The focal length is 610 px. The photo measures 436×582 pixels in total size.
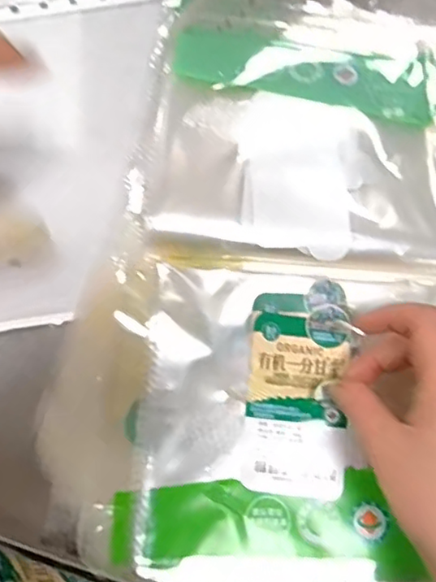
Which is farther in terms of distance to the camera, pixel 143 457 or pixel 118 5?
pixel 118 5

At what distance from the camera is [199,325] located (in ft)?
1.235

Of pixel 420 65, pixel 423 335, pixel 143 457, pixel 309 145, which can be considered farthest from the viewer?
pixel 420 65

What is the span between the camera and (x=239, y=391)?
36.7 centimetres

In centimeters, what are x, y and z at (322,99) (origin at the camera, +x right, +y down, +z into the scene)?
(7.1, -13.0, 40.9)

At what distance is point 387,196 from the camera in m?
0.387

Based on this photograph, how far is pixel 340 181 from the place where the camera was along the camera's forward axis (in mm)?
386

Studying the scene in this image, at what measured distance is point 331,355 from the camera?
1.230 feet

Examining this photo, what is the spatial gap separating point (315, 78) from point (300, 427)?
23.2 centimetres

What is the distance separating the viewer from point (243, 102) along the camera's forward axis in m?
0.399

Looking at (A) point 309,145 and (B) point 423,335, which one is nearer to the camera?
(B) point 423,335

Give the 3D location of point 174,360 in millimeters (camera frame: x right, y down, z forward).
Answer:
(-26, 42, 369)

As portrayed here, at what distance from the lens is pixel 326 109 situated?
405 mm

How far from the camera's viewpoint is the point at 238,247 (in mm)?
377

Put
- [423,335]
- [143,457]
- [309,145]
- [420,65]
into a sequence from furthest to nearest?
[420,65] → [309,145] → [143,457] → [423,335]

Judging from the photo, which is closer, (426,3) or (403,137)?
(403,137)

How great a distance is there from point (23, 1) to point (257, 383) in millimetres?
313

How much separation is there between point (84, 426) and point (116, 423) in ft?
0.061

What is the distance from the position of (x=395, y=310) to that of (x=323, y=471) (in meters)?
0.105

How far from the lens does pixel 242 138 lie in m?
0.389

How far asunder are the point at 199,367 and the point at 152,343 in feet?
0.105

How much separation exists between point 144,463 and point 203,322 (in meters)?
0.089

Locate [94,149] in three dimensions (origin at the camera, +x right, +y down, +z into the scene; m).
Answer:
(-0.083, -0.095, 0.404)
